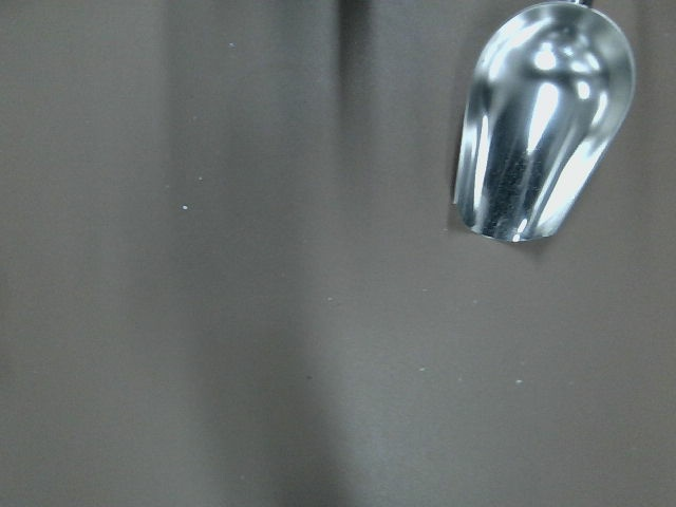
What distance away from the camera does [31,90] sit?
34.3cm

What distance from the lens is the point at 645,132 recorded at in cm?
33.5

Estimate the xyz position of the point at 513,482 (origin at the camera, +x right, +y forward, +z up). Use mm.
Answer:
(123, 343, -162)

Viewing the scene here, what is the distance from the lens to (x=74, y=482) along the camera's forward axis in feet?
1.143

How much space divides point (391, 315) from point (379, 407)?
0.065 m

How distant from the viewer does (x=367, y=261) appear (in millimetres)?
341

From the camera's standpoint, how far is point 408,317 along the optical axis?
341mm

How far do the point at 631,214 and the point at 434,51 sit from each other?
6.94 inches

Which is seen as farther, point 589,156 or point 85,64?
point 85,64

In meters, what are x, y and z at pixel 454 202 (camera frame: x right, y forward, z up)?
(0.078, 0.330, 0.034)

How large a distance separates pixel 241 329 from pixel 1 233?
0.184 meters

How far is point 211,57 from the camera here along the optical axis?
1.114 ft

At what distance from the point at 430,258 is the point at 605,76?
158 millimetres

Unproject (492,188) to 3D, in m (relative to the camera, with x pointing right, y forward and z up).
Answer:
(0.101, 0.320, 0.042)

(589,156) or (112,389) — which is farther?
(112,389)

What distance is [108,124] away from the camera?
1.122ft

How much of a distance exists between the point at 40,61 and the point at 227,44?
133mm

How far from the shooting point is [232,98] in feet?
1.115

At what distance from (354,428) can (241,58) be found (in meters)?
0.270

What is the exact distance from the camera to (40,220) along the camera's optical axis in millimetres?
345
